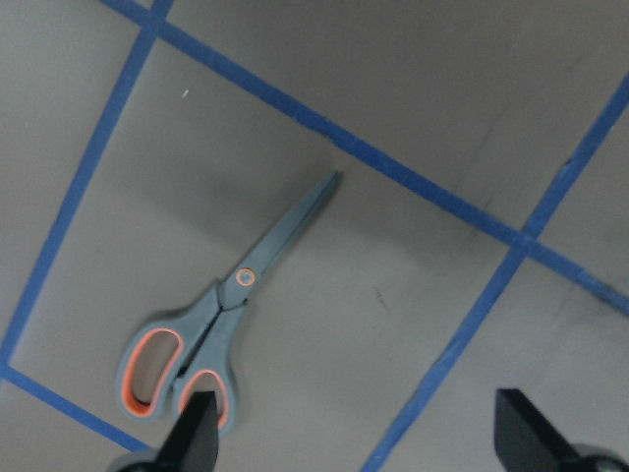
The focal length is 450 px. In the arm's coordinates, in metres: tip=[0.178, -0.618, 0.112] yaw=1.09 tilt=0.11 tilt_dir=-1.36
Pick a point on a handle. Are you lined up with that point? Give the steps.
Handle: pixel (187, 328)
Going straight down, the gripper lands at: (354, 300)
Offset right in the image: about -0.101 m
Offset up in the image: about -0.018 m
Image right, in the arm's axes = (cos(yaw), sin(yaw)) = (cos(1.09), sin(1.09)) = (0.462, 0.887)
Image up, in the arm's axes = (-sin(yaw), cos(yaw)) = (-0.887, 0.462)
Move = offset right * image right + offset up * image up = -0.101 * (0.462, 0.887) + (-0.018) * (-0.887, 0.462) = (-0.031, -0.098) m
Goal = tip + move = (0.178, -0.618) + (-0.031, -0.098) = (0.147, -0.716) m
Length of the move = sqrt((-0.031)^2 + (-0.098)^2) = 0.103 m
Lined up (within 0.02 m)? 0.103 >= 0.02, so no
